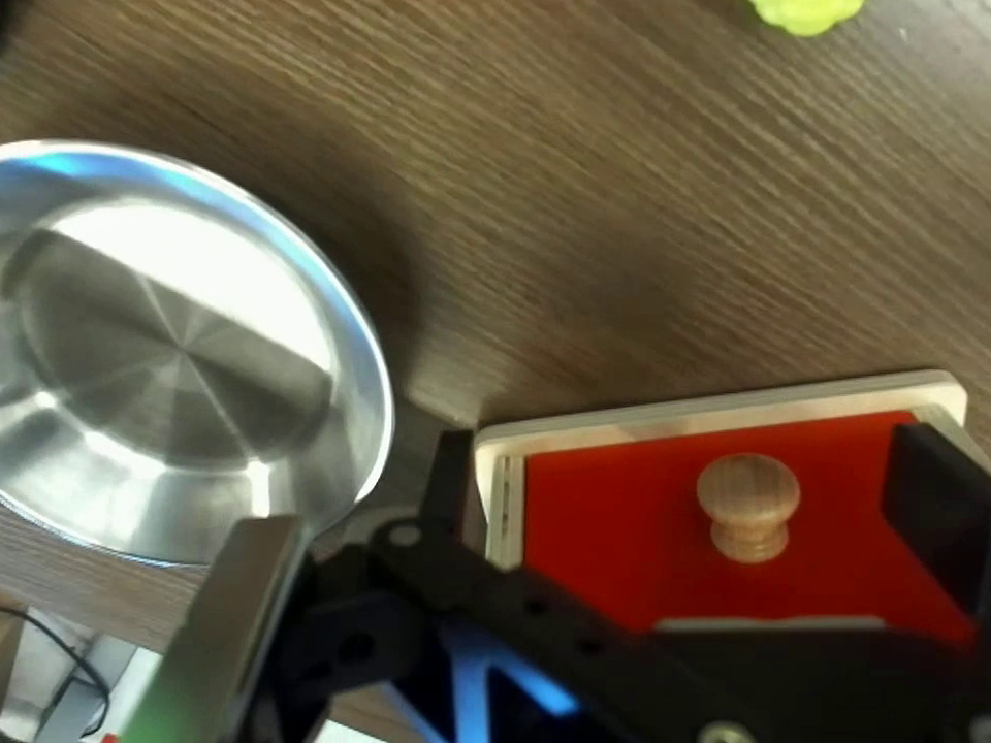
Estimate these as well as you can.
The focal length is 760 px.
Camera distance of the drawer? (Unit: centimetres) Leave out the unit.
20.4
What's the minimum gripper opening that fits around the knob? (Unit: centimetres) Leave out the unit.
2.4
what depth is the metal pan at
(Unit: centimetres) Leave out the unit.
23.1
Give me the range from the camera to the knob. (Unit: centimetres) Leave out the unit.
18.7
